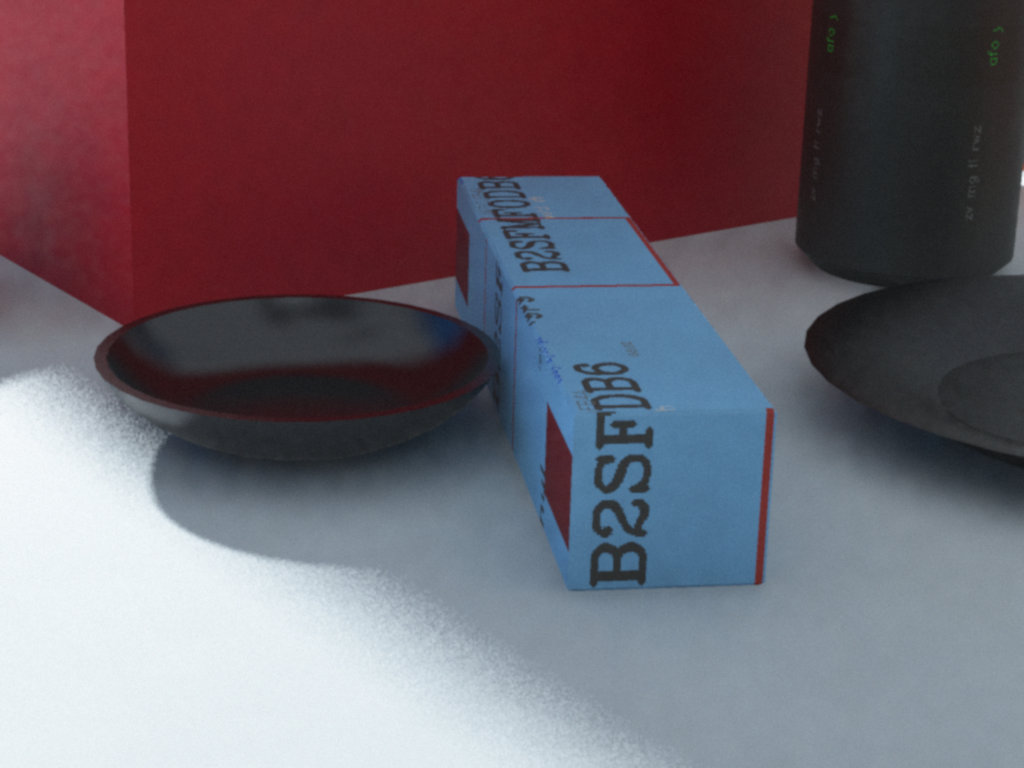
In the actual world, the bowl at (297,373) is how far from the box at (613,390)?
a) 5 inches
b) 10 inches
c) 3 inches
a) 5 inches
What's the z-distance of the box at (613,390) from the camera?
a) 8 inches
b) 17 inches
b) 17 inches
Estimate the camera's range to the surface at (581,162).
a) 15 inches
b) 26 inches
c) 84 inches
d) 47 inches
b) 26 inches
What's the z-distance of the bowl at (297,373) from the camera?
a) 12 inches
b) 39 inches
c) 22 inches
c) 22 inches
